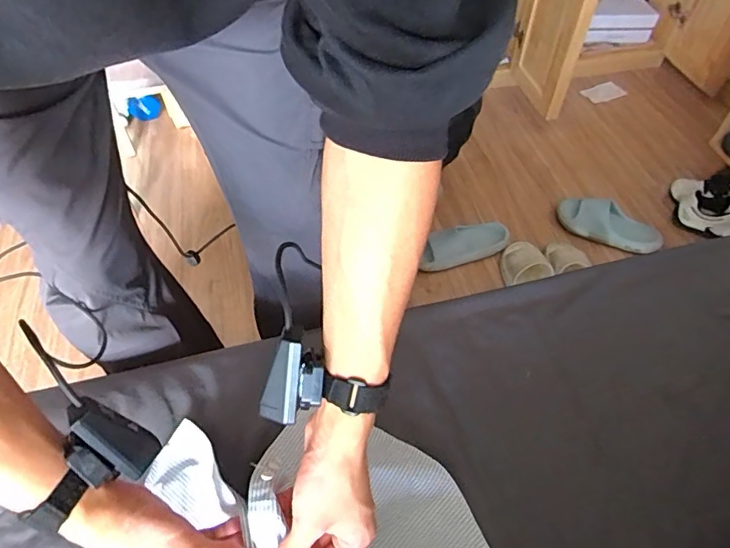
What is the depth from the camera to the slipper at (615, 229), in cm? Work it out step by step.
Edge pixels: (556, 206), (663, 241)
Real size across the line of sight ≈ 30.4 cm
Size in pixels = √((663 - 556)² + (241 - 206)²) = 113 px
Focal length ≈ 500 px
Depth = focal length × real size / size in pixels = 500 × 30.4 / 113 = 134.5 cm
